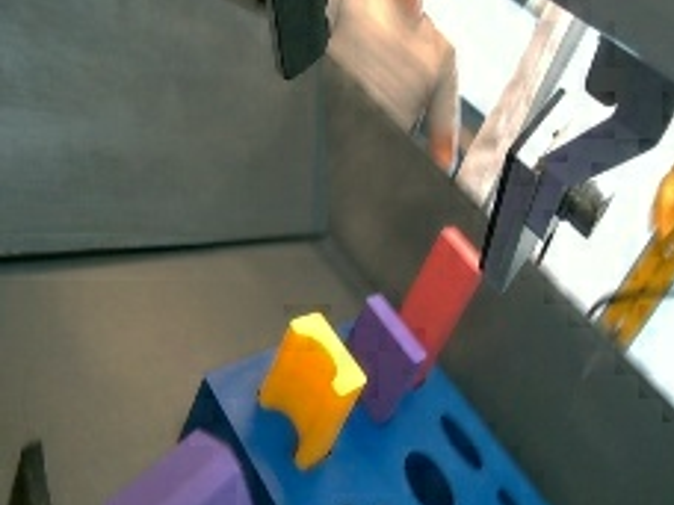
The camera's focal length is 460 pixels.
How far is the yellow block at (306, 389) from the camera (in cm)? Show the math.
True size ≈ 5.5 cm
Edge pixels: (269, 370), (351, 412)
Size in the image = √((351 - 269)² + (412 - 370)²) = 92 px
Distance = focal length · true size / size in the image = 460 · 5.5 / 92 = 27.5 cm
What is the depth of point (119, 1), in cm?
40.5
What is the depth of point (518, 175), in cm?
11.1
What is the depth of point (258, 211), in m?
0.519
